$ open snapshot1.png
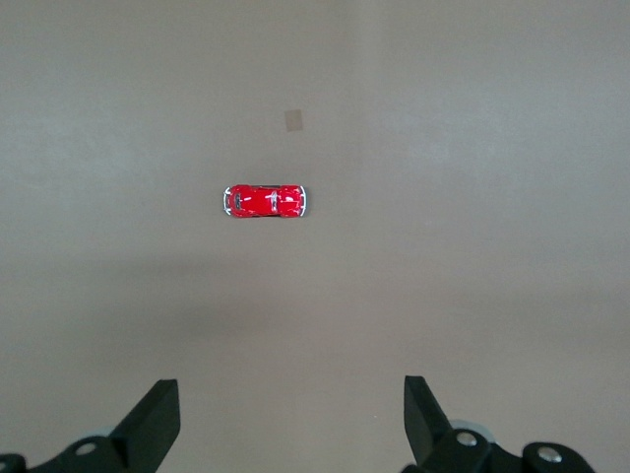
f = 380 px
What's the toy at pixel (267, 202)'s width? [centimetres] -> Roughly 4.1 centimetres.
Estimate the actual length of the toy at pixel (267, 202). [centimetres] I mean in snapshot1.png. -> Roughly 11.9 centimetres.
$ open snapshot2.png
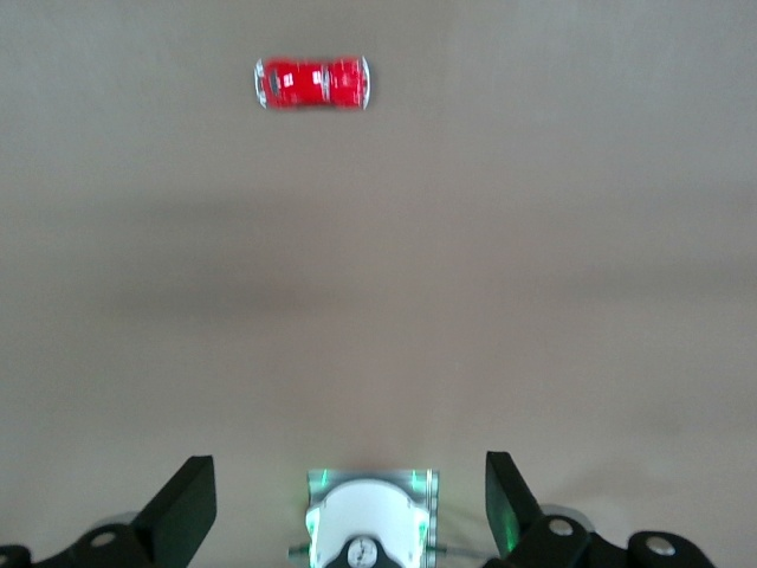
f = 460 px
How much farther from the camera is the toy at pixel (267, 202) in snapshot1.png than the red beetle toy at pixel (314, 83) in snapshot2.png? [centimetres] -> 7.6 centimetres.
